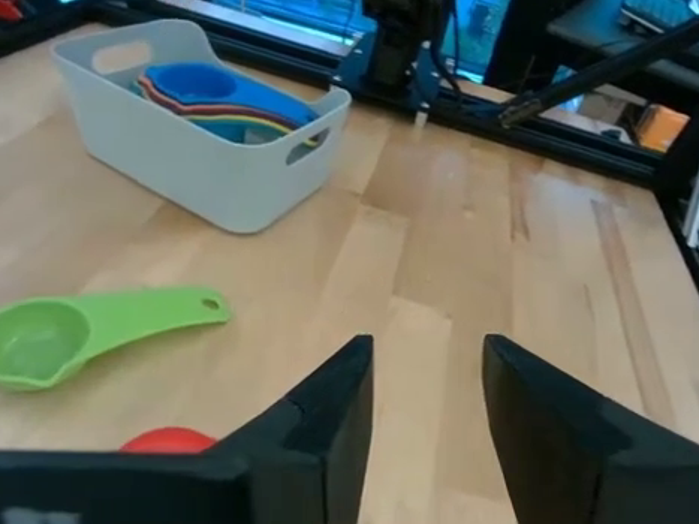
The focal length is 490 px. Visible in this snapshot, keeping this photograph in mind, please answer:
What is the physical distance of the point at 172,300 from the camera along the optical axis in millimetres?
299

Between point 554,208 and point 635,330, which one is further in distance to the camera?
point 554,208

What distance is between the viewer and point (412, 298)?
0.356 meters

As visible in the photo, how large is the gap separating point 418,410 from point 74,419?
0.603 feet

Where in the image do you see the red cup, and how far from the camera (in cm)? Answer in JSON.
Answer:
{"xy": [168, 440], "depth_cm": 22.4}

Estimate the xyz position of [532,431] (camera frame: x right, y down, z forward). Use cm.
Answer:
(3.0, 2.8, 7.6)

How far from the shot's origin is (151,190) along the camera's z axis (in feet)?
1.284

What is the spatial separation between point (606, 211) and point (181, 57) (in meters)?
0.453

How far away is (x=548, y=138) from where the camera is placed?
0.572 meters

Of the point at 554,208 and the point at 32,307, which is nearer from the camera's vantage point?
the point at 32,307

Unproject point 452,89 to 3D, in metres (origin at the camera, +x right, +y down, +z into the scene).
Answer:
(0.130, -0.217, 0.603)

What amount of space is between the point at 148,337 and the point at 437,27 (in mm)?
448

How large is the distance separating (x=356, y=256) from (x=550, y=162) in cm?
32.3

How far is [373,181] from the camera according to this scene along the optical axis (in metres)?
0.461

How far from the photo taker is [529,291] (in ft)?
1.265

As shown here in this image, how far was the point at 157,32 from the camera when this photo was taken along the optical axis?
0.433 meters

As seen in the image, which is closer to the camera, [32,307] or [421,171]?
[32,307]

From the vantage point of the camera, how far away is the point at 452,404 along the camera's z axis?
0.966 ft
